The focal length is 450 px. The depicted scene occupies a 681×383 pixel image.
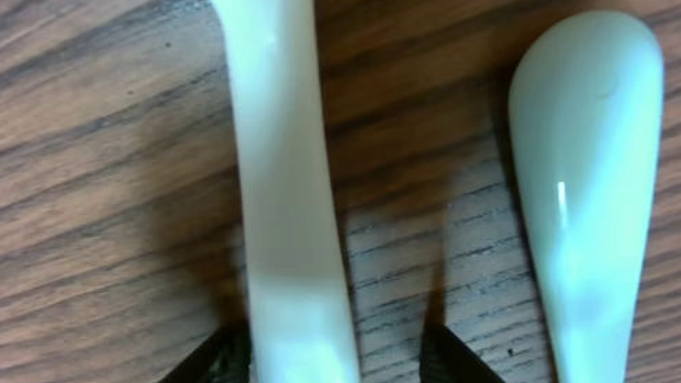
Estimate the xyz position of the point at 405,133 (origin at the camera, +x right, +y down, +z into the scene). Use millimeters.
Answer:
(11, -9, 74)

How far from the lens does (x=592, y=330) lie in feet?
0.28

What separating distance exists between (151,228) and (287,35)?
4.4 centimetres

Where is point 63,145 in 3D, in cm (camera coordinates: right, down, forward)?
(-4.6, -0.8, 7.3)

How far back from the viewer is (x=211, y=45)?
0.216 feet

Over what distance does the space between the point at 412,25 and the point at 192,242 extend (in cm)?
5.4

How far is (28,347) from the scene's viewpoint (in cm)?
9.6

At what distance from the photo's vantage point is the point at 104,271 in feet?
0.28

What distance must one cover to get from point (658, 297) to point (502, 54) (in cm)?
6.3

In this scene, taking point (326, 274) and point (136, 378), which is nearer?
point (326, 274)

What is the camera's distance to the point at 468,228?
0.08 metres

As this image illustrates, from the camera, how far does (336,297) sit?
0.08m

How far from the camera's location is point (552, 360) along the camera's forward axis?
101 millimetres

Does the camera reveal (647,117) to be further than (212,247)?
No

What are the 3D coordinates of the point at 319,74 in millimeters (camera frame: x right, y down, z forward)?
(-3, -18, 69)

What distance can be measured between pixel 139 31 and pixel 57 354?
76 millimetres

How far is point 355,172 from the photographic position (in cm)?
7.7

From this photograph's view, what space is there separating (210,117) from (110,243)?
3.3 centimetres

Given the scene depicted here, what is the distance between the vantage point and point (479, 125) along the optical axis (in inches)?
2.88

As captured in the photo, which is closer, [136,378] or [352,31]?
[352,31]
